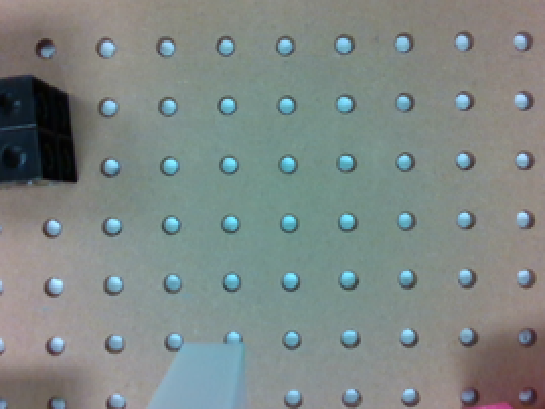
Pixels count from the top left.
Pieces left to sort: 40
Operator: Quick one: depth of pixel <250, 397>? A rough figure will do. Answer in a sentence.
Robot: That's 11 in.
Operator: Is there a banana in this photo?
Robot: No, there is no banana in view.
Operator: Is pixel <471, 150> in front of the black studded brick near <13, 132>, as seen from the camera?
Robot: No
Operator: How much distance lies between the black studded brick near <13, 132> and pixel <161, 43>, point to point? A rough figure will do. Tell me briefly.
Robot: Looks like 3 in.
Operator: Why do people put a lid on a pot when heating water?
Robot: A lid keeps the heat in, so the water boils sooner.
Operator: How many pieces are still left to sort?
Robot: There are 40 pieces left to sort.
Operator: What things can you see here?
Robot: I can see a tan board with holes, a black studded piece, a grey gripper finger and part of something pink.
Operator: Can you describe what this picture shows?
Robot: A close view of a tan surface with rows of round holes, with a black studded piece at the left, a grey gripper finger at the bottom and a bit of something pink at the lower right edge.
